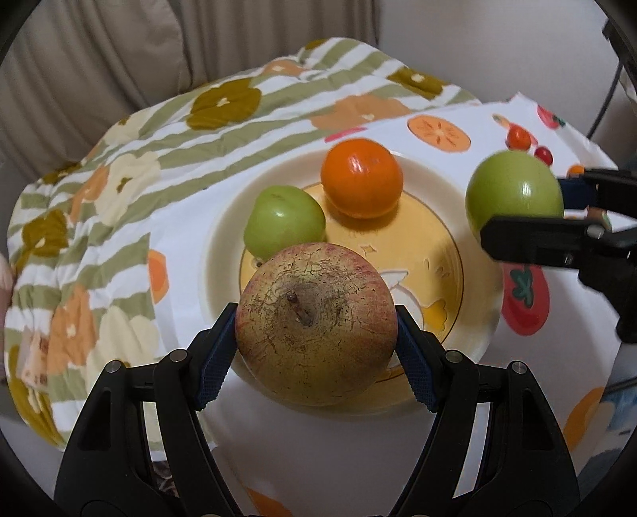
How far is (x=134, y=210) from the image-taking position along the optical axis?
1.595 feet

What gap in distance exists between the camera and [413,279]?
15.9 centimetres

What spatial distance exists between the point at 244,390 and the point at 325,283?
0.328 ft

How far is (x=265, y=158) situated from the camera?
1.756ft

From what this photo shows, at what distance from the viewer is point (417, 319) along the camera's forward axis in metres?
0.145

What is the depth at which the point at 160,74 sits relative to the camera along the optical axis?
2.151ft

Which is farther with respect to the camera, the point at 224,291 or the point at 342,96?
the point at 342,96

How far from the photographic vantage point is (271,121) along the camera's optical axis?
0.605 meters

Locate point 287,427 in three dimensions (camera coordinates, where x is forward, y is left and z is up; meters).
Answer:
(0.117, 0.017, -0.111)

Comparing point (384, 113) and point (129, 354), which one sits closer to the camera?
point (129, 354)

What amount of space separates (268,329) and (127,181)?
2.352ft

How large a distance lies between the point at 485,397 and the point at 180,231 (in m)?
0.250

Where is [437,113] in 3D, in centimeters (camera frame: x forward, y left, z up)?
(28.7, -17.4, 18.8)

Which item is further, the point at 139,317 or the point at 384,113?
the point at 384,113

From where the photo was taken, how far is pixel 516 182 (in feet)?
0.251

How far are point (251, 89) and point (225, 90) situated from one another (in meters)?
0.105

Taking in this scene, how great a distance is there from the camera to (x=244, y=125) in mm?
608
